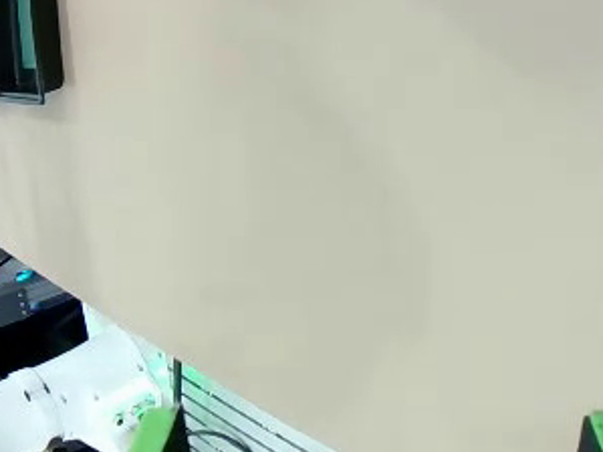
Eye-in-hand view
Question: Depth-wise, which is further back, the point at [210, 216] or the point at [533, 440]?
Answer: the point at [210, 216]

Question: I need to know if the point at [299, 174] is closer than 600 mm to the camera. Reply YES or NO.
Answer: YES

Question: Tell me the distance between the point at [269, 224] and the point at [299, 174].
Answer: 53 mm

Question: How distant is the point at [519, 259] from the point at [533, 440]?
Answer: 105 mm

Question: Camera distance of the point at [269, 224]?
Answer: 484 mm

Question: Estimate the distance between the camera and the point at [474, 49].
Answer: 330 mm

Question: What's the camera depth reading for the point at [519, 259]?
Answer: 343 mm

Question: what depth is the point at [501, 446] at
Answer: 384 mm

